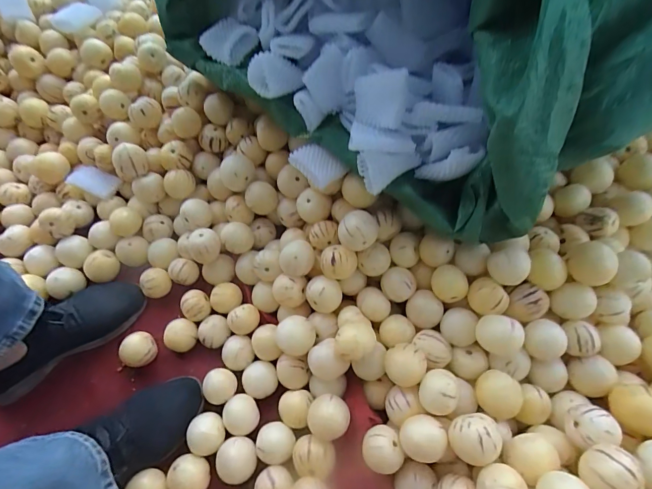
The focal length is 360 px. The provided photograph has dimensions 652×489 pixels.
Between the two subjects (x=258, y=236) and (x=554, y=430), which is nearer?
(x=554, y=430)

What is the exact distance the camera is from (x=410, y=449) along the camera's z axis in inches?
16.03

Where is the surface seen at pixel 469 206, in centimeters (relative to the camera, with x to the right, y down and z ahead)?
(17.0, -4.5, 43.0)

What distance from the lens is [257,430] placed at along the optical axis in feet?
1.556

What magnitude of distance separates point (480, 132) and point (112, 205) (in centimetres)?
58.6

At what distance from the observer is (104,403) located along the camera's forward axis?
0.510 meters

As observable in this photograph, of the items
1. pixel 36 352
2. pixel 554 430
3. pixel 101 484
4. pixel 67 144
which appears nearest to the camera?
pixel 101 484

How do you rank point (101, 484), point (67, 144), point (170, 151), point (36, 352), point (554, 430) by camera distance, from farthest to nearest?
point (67, 144) > point (170, 151) > point (36, 352) > point (554, 430) > point (101, 484)

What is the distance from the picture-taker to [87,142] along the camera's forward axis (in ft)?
2.041

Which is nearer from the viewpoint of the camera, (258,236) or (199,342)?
(199,342)

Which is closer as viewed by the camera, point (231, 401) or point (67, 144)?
point (231, 401)

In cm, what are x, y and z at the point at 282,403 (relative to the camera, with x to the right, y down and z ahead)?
(-5.8, 21.3, 48.6)

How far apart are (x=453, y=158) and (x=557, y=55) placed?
0.131 m

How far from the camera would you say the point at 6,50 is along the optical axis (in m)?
0.722

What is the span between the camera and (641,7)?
12.63 inches

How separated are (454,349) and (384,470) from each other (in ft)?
0.567

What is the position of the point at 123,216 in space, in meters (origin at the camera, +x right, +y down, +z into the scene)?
(-0.330, -0.046, 0.592)

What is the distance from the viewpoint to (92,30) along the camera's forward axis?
696 mm

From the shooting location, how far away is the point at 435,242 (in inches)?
19.59

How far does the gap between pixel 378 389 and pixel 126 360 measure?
1.152ft

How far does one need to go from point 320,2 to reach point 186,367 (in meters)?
0.528

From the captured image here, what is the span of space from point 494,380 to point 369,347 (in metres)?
0.159

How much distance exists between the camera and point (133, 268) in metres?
0.588
